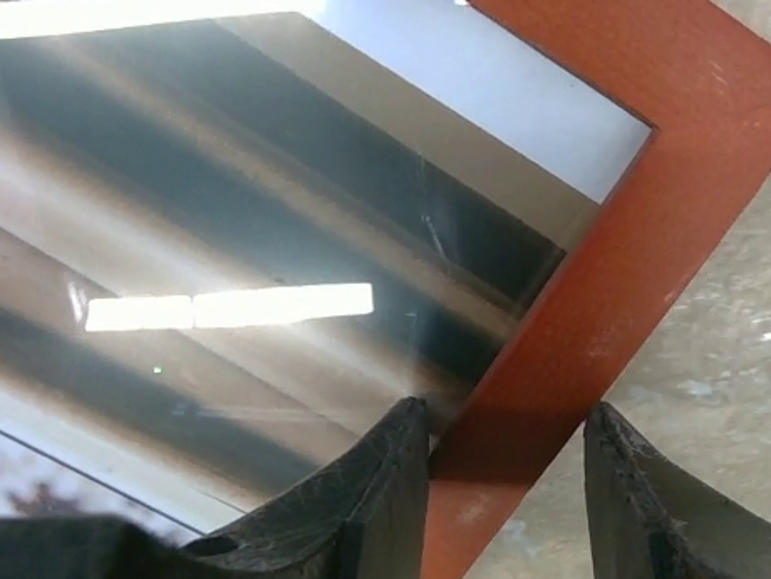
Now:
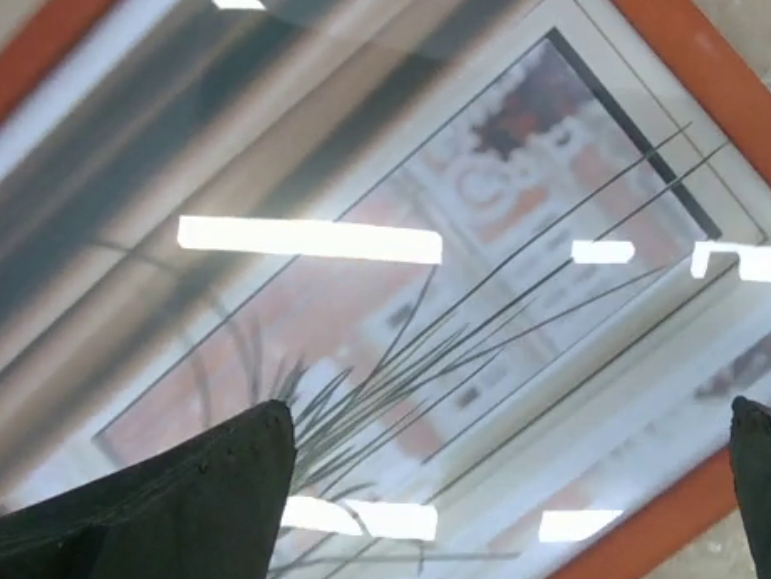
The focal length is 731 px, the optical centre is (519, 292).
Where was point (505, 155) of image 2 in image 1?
out of view
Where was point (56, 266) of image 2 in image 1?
out of view
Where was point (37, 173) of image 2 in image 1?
out of view
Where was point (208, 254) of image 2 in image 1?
out of view
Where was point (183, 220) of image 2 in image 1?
out of view
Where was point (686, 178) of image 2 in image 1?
out of view
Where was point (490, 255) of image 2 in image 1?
out of view
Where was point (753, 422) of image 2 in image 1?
on the gripper
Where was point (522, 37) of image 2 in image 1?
out of view
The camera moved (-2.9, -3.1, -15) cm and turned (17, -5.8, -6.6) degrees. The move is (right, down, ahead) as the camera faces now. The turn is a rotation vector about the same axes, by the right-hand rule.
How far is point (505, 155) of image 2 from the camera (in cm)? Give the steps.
Same point in image 1: out of view, so can't triangulate
Depth: about 28.9 cm
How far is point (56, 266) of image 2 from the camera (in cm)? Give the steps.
Same point in image 1: out of view, so can't triangulate
Depth: about 32.0 cm
